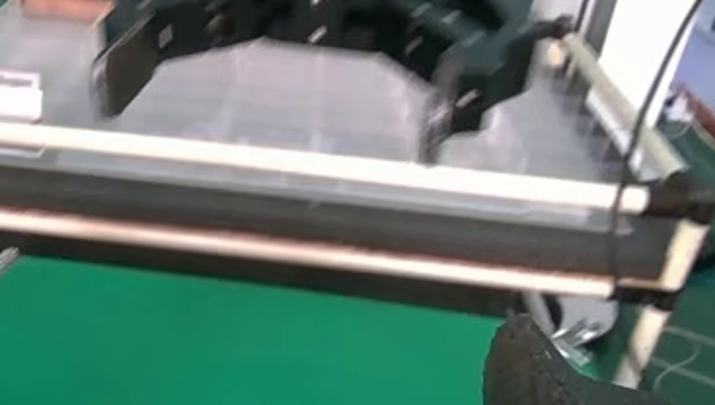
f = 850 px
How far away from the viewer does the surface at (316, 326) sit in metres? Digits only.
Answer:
0.80
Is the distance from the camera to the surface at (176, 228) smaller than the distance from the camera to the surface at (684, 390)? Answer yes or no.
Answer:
Yes.
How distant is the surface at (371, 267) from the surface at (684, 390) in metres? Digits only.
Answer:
1.26
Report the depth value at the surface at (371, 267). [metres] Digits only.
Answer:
1.00
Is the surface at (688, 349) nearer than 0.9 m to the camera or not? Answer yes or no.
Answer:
No.
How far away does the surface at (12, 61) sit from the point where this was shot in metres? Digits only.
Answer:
1.21
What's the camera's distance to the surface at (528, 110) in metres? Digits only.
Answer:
1.29
